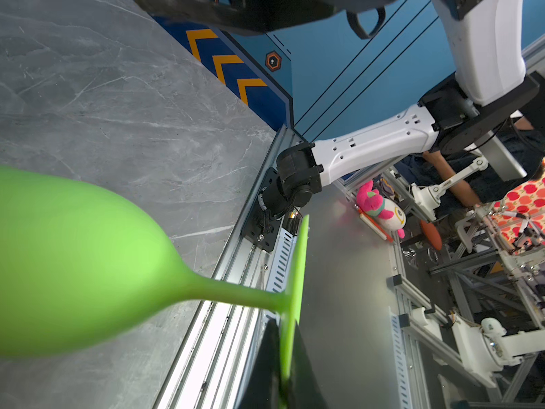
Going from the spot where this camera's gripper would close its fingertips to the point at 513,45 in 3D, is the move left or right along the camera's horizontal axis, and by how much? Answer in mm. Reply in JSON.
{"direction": "right", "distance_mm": 248}

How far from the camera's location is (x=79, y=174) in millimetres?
307

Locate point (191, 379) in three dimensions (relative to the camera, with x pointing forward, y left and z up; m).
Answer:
(0.283, 0.096, -0.196)

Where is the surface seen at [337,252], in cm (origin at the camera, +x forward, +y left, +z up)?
(57.1, -16.3, -11.2)

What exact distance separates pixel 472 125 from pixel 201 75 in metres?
0.557

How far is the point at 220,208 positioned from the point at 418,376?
1.993ft

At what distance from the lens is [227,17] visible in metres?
0.127

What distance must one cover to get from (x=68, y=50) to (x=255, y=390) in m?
0.529

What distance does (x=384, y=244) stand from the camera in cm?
75.5

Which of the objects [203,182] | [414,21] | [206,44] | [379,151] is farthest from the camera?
[206,44]

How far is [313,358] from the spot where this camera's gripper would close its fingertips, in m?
0.365

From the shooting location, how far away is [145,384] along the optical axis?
0.255m

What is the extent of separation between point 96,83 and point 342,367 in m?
0.623

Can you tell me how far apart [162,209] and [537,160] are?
1.560 metres

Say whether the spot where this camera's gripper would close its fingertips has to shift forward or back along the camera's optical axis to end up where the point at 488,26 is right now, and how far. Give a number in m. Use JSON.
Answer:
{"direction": "forward", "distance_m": 0.108}

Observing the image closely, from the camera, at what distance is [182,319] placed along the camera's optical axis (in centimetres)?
30.3

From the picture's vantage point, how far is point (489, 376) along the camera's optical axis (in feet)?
2.193

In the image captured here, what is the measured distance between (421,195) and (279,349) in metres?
1.324

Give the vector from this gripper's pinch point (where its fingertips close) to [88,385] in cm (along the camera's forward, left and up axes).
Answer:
(13.5, 17.9, -11.3)

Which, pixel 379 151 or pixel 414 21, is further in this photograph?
pixel 414 21

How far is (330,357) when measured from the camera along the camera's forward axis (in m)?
0.416

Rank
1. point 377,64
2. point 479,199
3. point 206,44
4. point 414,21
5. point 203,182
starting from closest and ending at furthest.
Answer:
point 203,182
point 414,21
point 377,64
point 206,44
point 479,199

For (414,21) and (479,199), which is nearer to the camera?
(414,21)

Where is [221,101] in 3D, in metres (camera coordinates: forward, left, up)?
(0.563, 0.123, 0.235)

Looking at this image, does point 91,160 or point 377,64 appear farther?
point 377,64

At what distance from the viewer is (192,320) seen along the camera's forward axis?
1.021 ft

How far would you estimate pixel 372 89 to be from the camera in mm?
572
